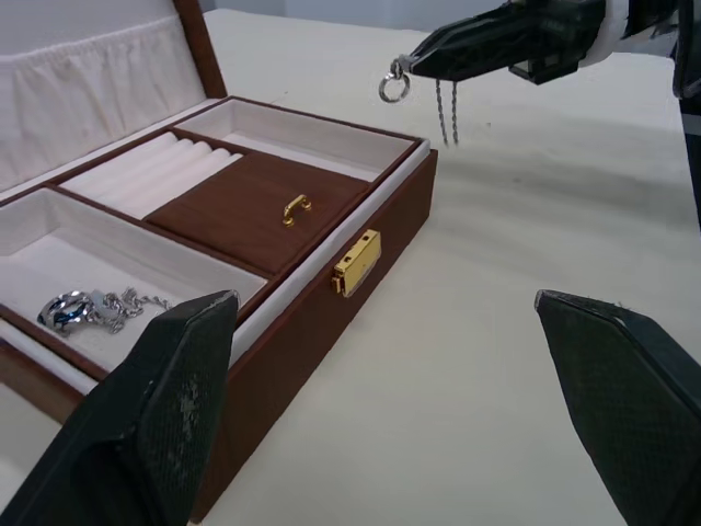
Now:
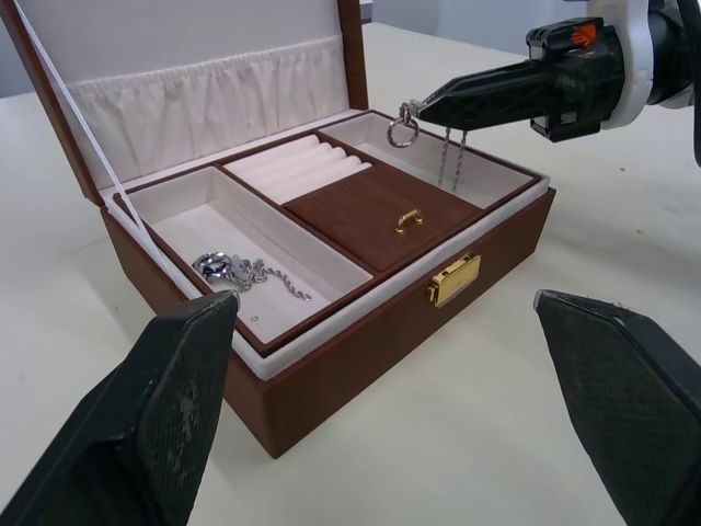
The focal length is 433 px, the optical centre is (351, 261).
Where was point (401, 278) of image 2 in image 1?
[300, 276]
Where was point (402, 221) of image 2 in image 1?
[288, 211]
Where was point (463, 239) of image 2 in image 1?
[358, 218]
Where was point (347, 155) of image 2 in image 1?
[213, 149]
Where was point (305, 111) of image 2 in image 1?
[154, 107]
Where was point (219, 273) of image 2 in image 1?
[79, 317]
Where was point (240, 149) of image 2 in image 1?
[79, 162]
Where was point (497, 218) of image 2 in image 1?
[388, 189]
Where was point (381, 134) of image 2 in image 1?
[249, 120]
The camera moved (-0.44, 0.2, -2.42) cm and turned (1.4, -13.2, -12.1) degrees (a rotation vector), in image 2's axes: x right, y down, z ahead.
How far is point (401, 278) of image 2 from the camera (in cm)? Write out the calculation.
Match in image 1: (300, 276)
Lens distortion: small
With the camera's turn undone = (300, 276) rotated by (-1.4, 13.2, 12.1) degrees = (396, 286)
Shift in y = 286 − 278 = 8 px, too small to triangulate
Estimated depth ≈ 19.2 cm
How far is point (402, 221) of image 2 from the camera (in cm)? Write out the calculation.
Match in image 1: (288, 211)
Lens distortion: small
With the camera's turn undone = (288, 211) rotated by (-1.4, 13.2, 12.1) degrees = (398, 220)
Shift in x = 398 − 402 = -4 px, too small to triangulate
Estimated depth ≈ 21.6 cm
